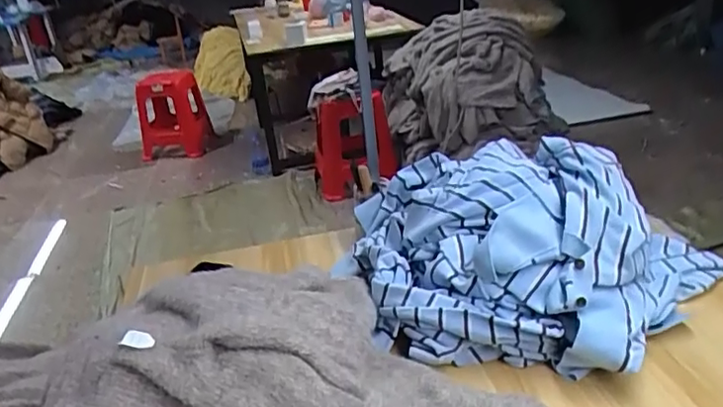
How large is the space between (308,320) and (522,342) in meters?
0.313

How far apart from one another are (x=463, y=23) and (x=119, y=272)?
1.849 meters

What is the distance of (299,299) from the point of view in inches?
27.40

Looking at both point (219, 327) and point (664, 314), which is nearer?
point (219, 327)

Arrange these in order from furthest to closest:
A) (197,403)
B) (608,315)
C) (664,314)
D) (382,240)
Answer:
(382,240)
(664,314)
(608,315)
(197,403)

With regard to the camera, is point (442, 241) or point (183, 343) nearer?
point (183, 343)

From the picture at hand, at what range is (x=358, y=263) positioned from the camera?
1012mm

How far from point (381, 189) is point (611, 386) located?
501 mm

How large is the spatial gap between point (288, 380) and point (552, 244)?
428 mm

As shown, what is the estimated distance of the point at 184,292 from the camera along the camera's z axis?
0.683 meters

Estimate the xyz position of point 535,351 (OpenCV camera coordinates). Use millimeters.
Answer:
(240, 203, 800)

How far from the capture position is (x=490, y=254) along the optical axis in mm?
793

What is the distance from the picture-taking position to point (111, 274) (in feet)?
7.935

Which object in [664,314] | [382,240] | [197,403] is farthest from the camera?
[382,240]

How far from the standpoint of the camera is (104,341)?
660 mm

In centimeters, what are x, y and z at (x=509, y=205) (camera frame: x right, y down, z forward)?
(21.9, 0.3, 85.3)

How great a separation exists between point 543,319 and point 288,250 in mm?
593

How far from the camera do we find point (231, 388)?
56.7 centimetres

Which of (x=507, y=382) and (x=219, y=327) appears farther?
(x=507, y=382)

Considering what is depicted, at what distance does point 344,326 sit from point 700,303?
1.932 ft

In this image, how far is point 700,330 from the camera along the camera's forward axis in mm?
822

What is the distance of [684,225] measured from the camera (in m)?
2.459

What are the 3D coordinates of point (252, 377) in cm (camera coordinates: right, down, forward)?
(-10.7, 17.1, 57.2)
